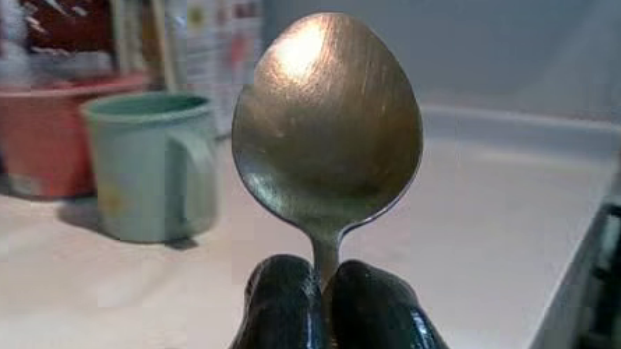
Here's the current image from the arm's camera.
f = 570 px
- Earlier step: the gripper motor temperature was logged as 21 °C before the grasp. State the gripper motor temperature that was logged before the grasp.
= The gripper motor temperature was logged as 21 °C.
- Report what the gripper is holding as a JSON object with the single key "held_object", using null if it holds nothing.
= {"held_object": "spoon"}
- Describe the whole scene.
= A metal spoon is held upright between two dark gripper fingers above a pale countertop. Behind it on the left are a light green mug and a reddish container, both blurry. A plain greyish wall fills the background on the right.
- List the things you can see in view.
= I can see a metal spoon, two dark gripper fingers, a light green mug, a reddish container and a pale countertop.
- How wide must the gripper open to fit around the spoon at (325,130)? Report lengths in cm. Digits only.
= 4.2
